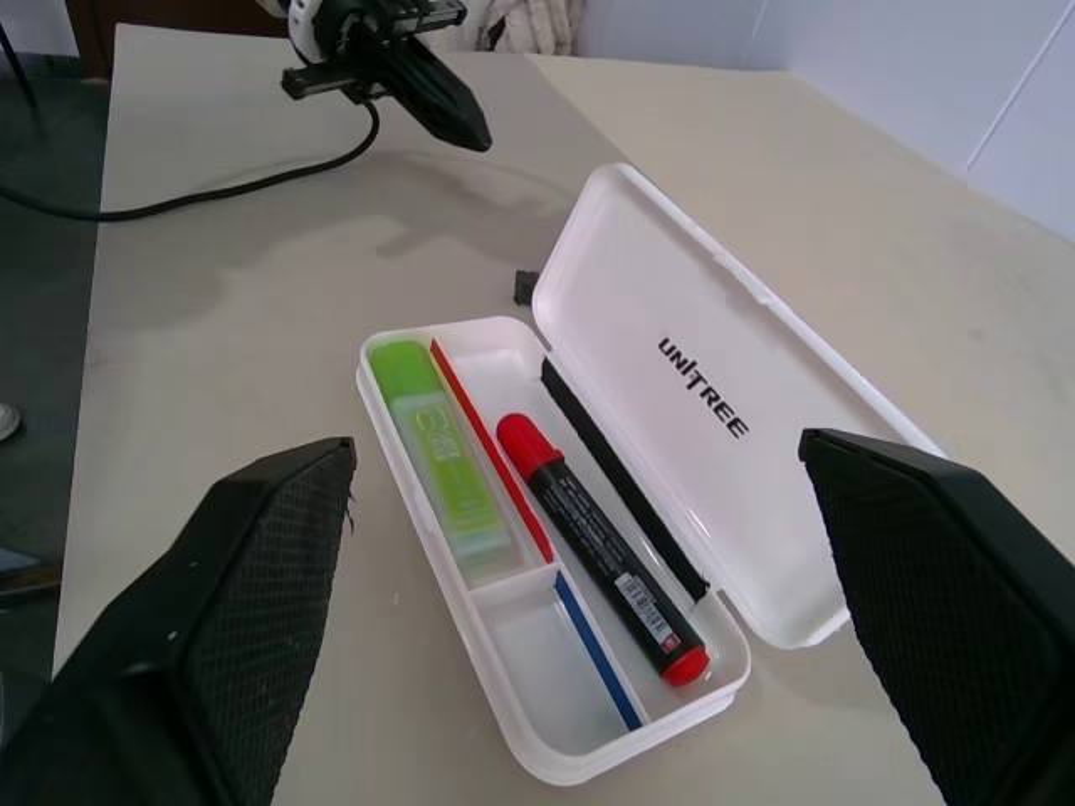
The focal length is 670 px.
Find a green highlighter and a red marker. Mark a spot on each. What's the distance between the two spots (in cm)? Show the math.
Green highlighter: at (412, 390), depth ≈ 29.0 cm
Red marker: at (674, 647), depth ≈ 22.8 cm
Offset in the image plane ≈ 13.5 cm
Depth offset = 29.0 - 22.8 = 6.2 cm
Straight-line distance = √(offset in the image plane² + depth offset²) = √(13.5² + 6.2²) = 14.9 cm
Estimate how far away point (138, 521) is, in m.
0.24
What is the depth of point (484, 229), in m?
0.44
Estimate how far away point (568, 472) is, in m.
0.27
